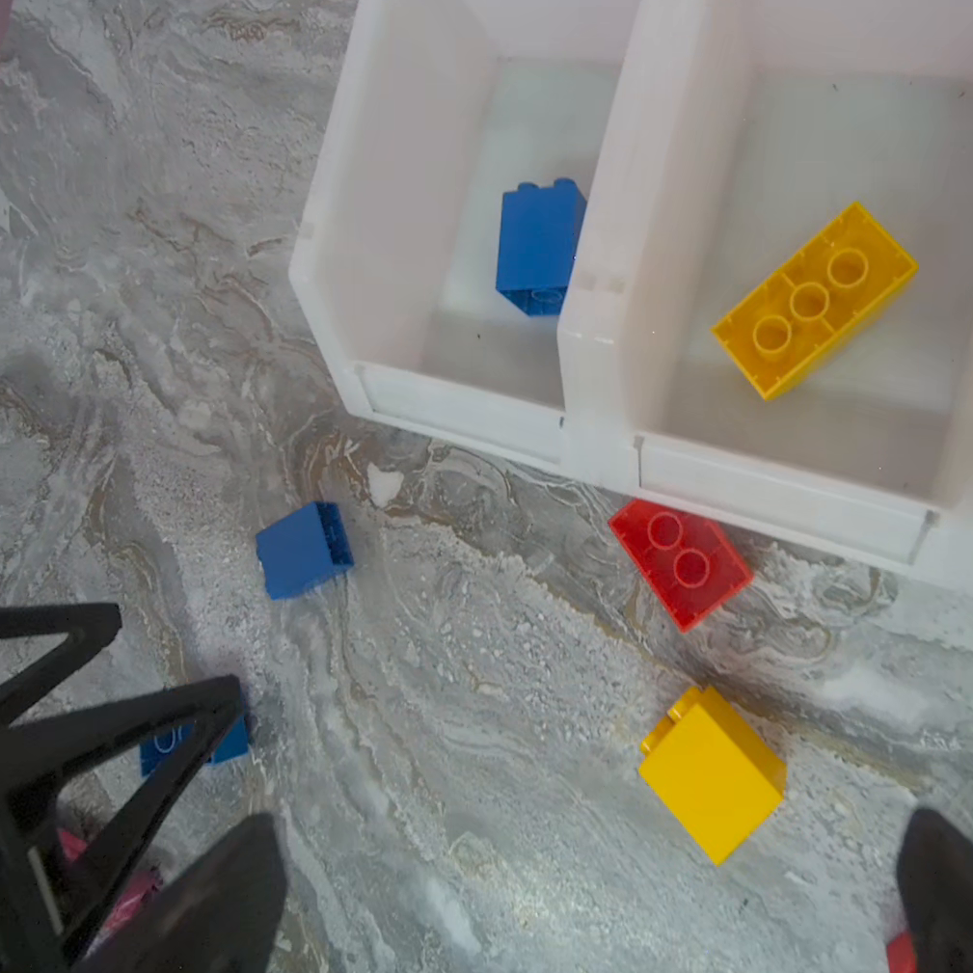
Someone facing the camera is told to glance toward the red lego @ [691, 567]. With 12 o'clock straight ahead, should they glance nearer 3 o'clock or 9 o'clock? 9 o'clock
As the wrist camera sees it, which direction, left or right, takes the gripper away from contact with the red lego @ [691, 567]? left
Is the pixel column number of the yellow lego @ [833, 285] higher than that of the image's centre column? yes
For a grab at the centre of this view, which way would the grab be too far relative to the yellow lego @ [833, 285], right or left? left
